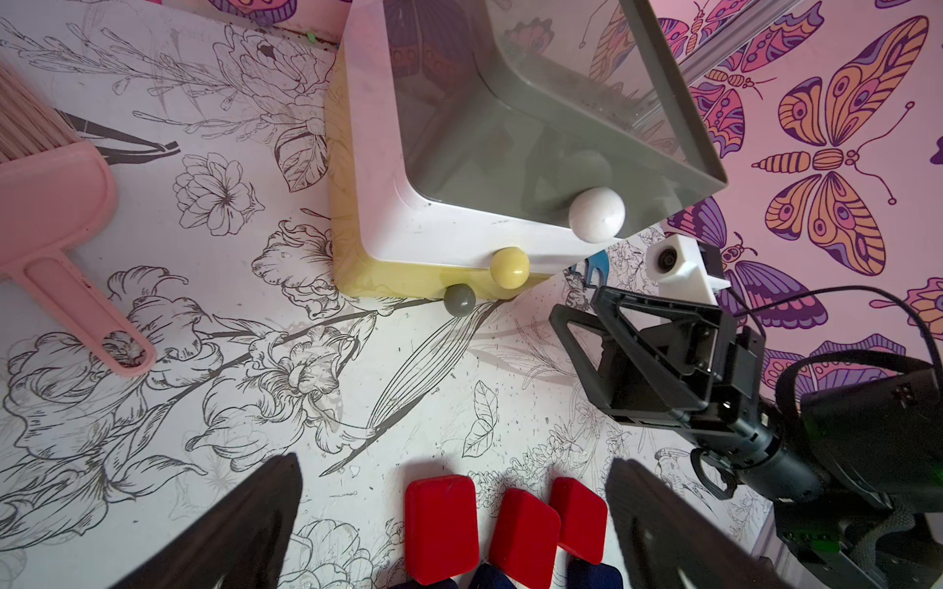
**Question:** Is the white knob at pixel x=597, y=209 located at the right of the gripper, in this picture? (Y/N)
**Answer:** Y

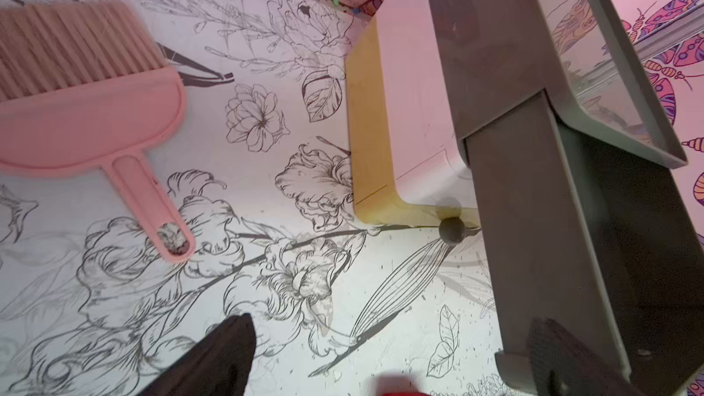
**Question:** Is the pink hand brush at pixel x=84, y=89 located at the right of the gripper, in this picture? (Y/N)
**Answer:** N

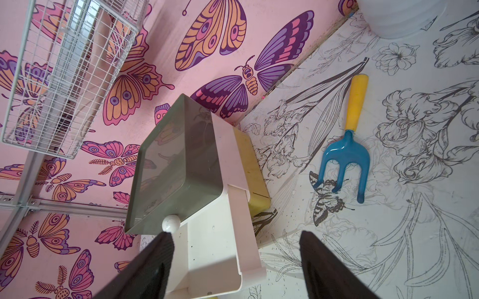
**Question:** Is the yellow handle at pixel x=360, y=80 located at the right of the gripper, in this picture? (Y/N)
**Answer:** Y

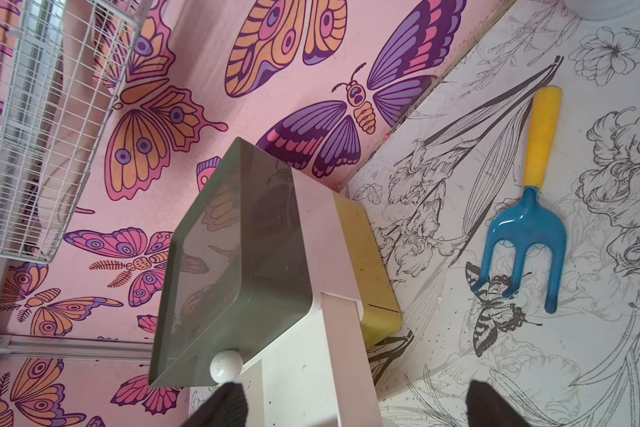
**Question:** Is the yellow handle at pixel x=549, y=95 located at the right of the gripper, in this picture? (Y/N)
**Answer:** Y

